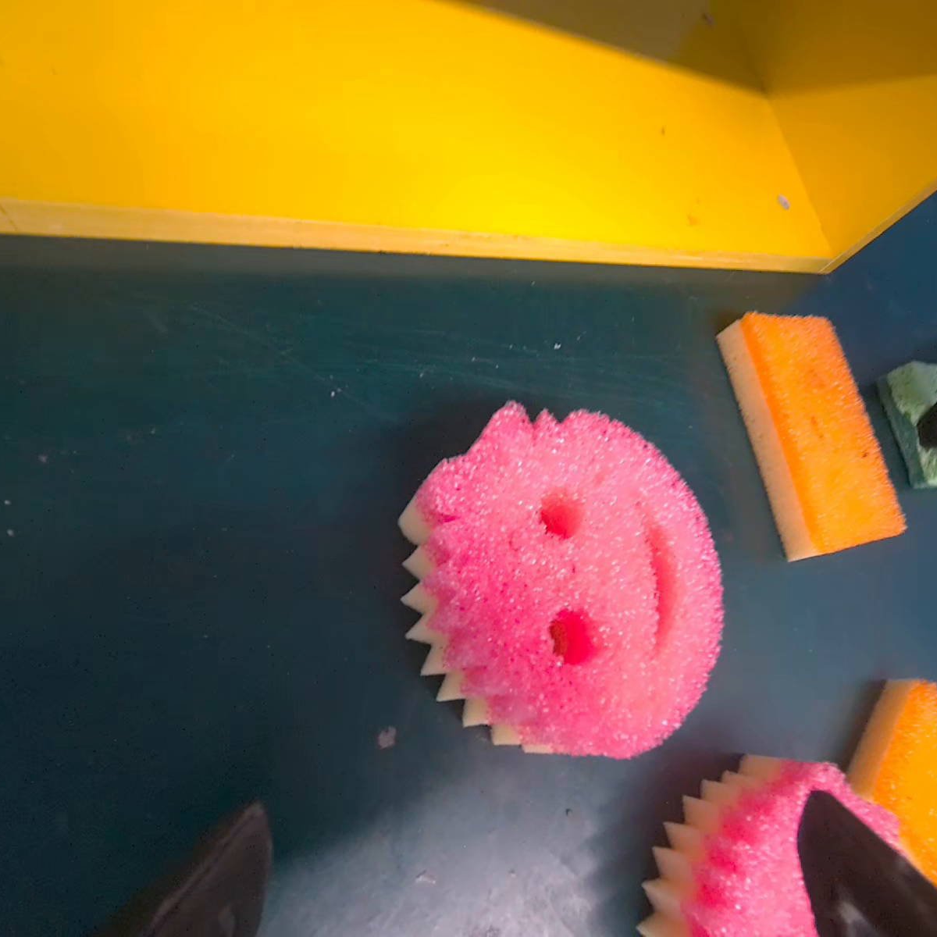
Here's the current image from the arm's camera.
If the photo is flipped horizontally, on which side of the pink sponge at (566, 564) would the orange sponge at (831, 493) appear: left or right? left
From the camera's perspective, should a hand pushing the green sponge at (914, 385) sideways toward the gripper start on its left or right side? right
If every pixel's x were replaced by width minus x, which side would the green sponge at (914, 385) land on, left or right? left
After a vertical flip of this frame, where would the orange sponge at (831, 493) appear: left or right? right
